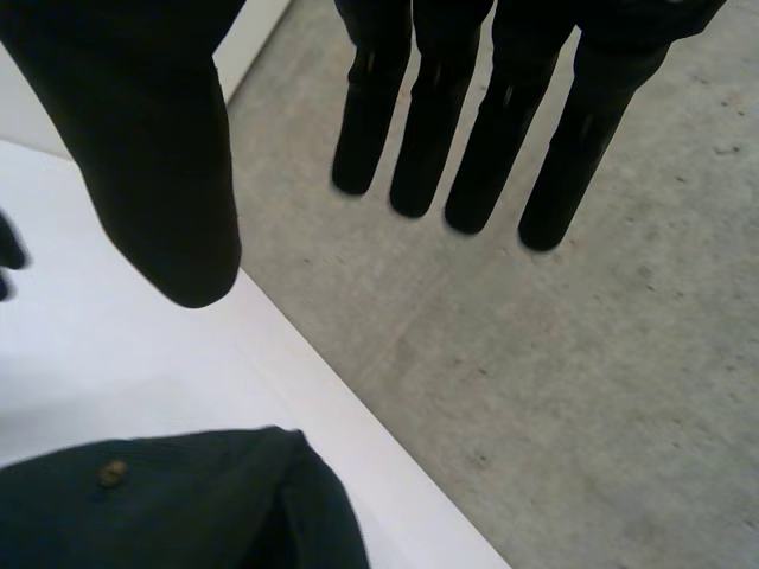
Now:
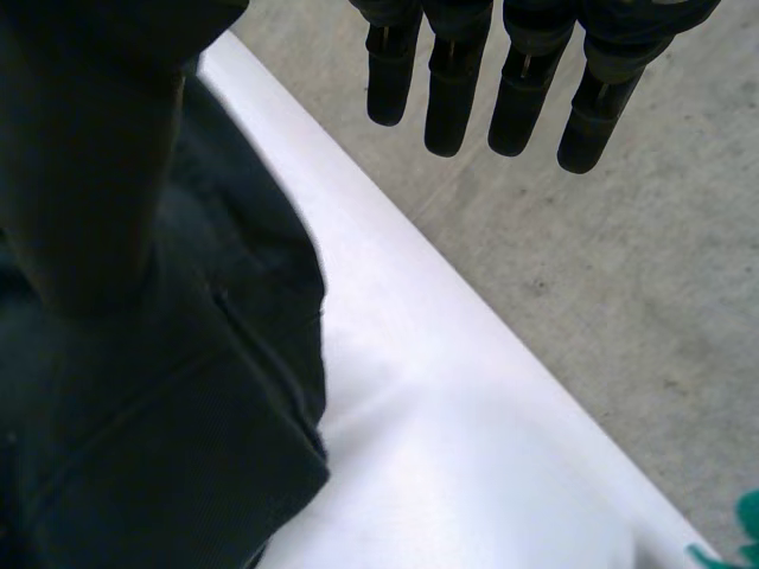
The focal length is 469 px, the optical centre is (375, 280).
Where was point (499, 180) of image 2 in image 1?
[434, 351]
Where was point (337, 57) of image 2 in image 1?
[280, 230]
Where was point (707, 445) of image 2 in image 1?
out of view
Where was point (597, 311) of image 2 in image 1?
[539, 486]
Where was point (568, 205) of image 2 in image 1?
[500, 377]
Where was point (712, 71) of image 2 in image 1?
[611, 257]
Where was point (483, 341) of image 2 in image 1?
[421, 533]
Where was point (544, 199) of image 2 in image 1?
[477, 371]
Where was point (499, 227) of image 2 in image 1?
[437, 397]
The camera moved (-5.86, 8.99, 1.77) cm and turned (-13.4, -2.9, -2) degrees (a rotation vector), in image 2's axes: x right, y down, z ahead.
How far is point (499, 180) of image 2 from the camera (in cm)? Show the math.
Match in image 1: (434, 351)
Lens distortion: small
With the camera's turn undone = (434, 351) rotated by (13.4, 2.9, 2) degrees = (457, 243)
Parallax in y = 243 − 180 = 63 px
Pixels from centre = 243 − 280 = -37 px
Depth = (focal length × move down − pixels from centre × move ahead) / parallax = (469 × 8.99 − (-37) × 1.77) / 63 = (4216.31 − (-65.49)) / 63 = 4281.8 / 63 = 68.0 cm
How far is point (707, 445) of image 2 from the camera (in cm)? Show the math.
Match in image 1: out of view, so can't triangulate
Depth ≈ 57.8 cm
